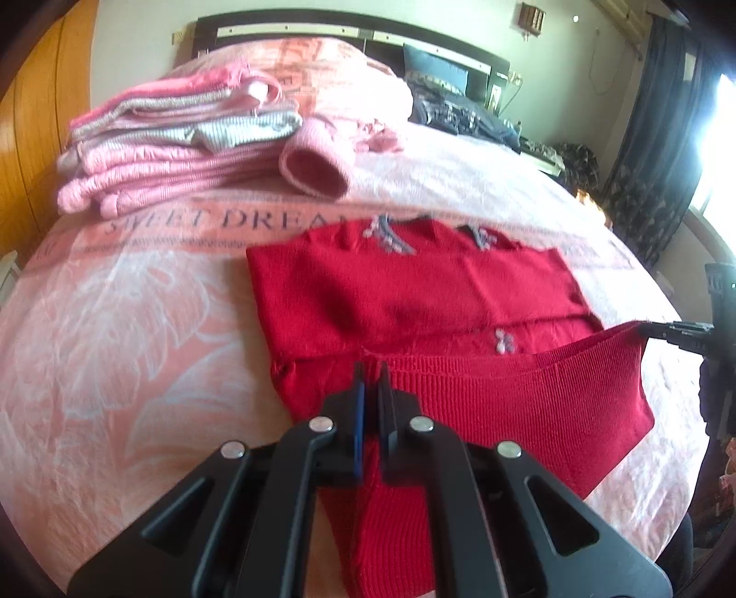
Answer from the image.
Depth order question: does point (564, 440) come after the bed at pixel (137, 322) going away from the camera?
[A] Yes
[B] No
B
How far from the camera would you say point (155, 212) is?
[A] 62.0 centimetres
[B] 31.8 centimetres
B
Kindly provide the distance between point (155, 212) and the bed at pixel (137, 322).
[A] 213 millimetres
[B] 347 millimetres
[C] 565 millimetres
A
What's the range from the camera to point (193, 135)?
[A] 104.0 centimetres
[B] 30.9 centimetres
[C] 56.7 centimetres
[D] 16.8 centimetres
B
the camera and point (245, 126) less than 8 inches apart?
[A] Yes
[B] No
B
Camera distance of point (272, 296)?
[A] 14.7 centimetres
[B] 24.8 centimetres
B
